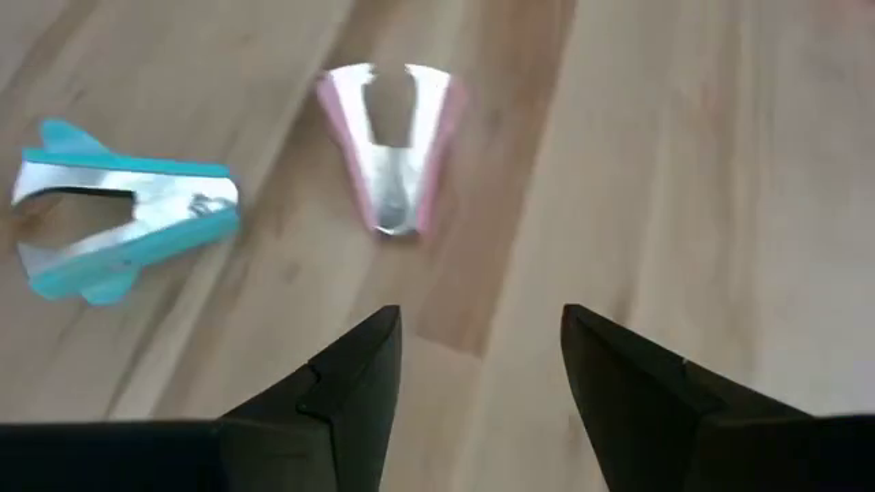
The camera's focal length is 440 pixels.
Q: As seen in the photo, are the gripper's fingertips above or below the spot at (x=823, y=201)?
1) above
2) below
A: 2)
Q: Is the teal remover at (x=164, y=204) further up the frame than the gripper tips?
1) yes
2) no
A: 1)
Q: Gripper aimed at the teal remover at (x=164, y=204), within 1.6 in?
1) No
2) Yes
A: 1)
